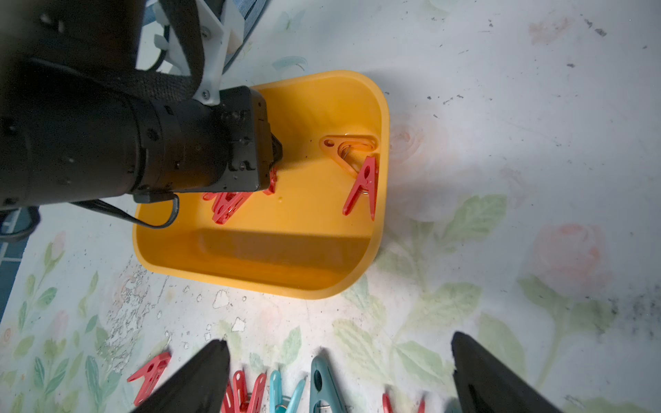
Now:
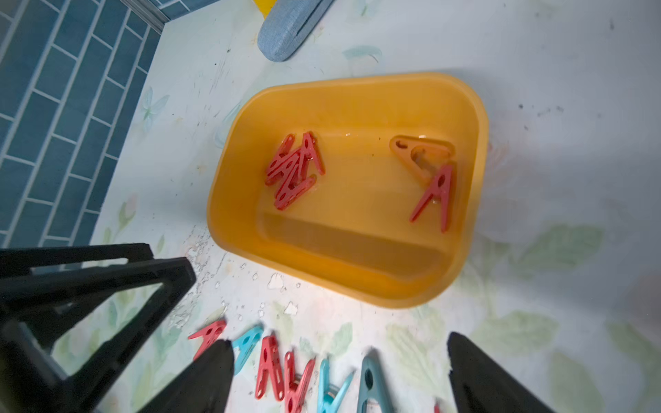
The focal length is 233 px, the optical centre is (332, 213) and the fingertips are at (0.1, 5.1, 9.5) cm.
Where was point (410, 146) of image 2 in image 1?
[336, 143]
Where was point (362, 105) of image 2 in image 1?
[286, 109]
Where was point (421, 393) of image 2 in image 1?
[371, 385]
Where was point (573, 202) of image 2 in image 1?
[479, 176]
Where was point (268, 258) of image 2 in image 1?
[211, 275]
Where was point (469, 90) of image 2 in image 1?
[370, 83]
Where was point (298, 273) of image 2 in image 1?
[243, 284]
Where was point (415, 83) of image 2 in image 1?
[326, 82]
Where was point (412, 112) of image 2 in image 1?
[333, 110]
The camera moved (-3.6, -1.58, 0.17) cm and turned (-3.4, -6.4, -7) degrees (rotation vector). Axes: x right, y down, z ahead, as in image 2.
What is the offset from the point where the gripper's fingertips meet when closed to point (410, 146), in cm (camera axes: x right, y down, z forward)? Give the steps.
Match in image 1: (336, 143)
Lens distortion: small
Corrected for the turn = (336, 143) rotated by (3.4, 6.4, 7) degrees = (372, 130)
Shift in x = 372 − 410 = -38 px
Pixels from centre = 372 − 332 = 40 px
Depth = (focal length × move right − pixels from centre × move ahead) / shift = (233 × (-3.6) − 40 × 0.17) / (-38) = (-838.8 − 6.8) / (-38) = -845.6 / (-38) = 22.3 cm
Right of the camera ≈ 7.4 cm
Down from the camera ≈ -6.0 cm
From the fingertips = (right, down, depth) − fingertips = (7.4, -6.0, 22.3) − (0.1, 5.1, 9.5) = (7.3, -11.1, 12.8) cm
Between the fingers? no
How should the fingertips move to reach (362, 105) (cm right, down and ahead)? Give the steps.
Match in image 1: (286, 109)
Lens distortion: small
Corrected for the turn = (286, 109) rotated by (3.4, 6.4, 7) degrees = (326, 90)
Shift in x = 326 − 362 = -36 px
Pixels from centre = 326 − 332 = -6 px
Depth = (focal length × move right − pixels from centre × move ahead) / shift = (233 × (-3.6) − (-6) × 0.17) / (-36) = (-838.8 − (-1.02)) / (-36) = -837.78 / (-36) = 23.3 cm
Right of the camera ≈ 3.0 cm
Down from the camera ≈ -10.0 cm
From the fingertips = (right, down, depth) − fingertips = (3.0, -10.0, 23.3) − (0.1, 5.1, 9.5) = (2.9, -15.1, 13.8) cm
Between the fingers? no
